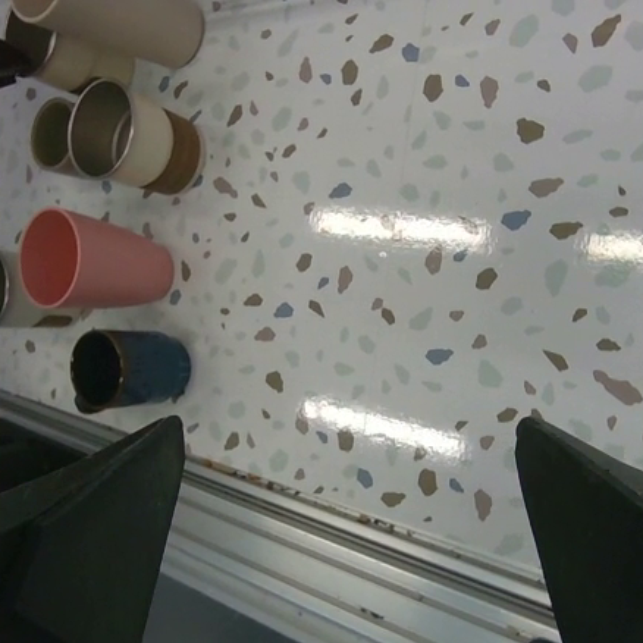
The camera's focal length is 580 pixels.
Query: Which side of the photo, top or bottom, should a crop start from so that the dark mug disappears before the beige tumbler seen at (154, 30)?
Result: bottom
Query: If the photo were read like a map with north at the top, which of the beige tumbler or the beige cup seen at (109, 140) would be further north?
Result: the beige tumbler
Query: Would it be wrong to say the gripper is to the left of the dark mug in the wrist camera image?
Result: yes
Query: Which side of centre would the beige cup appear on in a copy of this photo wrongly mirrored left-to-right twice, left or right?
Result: left
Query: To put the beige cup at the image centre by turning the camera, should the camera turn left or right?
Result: left
